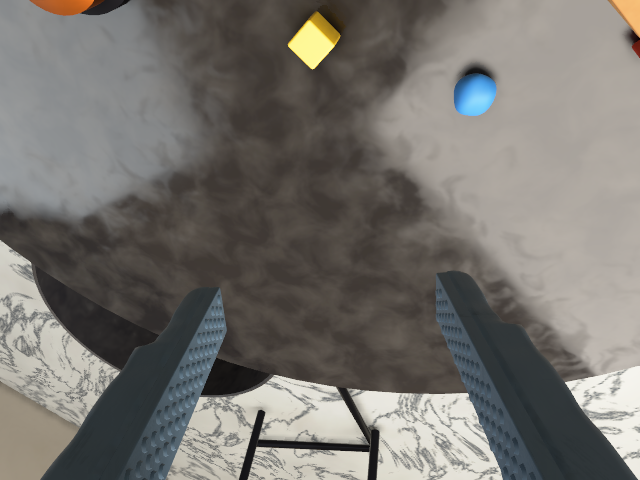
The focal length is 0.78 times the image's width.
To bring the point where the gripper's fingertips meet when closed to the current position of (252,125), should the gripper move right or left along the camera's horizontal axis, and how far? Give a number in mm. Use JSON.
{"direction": "left", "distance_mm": 65}

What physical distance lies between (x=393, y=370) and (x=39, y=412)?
2.660 meters

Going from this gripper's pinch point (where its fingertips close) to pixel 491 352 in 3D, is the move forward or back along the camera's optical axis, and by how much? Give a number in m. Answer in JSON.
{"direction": "back", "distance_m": 0.052}

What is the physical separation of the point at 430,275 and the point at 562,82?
22.5 cm

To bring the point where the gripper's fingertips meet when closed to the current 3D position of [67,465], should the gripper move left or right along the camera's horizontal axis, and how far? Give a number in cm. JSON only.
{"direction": "left", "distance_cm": 4.8}

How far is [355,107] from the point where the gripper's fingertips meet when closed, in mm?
296

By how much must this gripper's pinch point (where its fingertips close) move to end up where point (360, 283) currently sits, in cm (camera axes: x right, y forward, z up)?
(4.2, 38.9, -2.8)

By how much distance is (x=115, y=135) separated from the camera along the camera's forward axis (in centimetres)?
50.6

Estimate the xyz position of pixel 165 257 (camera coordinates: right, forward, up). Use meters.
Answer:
(-0.186, 0.602, -0.021)

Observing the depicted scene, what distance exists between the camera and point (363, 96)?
0.422m

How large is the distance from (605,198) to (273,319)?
38.7 centimetres

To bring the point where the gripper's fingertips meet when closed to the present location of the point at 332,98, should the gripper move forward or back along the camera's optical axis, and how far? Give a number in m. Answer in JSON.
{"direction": "forward", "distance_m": 0.262}

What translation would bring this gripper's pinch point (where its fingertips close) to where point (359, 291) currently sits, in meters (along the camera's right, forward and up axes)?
(0.042, 0.397, -0.037)

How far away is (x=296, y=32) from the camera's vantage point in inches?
15.80

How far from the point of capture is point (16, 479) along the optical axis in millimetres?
2438

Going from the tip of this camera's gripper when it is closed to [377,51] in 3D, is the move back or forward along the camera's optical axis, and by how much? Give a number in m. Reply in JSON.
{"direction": "forward", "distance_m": 0.229}

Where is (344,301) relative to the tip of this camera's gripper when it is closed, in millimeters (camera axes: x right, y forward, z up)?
(25, 412, -50)

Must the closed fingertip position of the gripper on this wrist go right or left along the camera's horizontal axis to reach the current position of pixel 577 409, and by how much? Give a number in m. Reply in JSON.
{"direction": "right", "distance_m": 0.045}

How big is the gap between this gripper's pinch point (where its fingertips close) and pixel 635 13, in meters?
0.215

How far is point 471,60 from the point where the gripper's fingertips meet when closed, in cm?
29.2
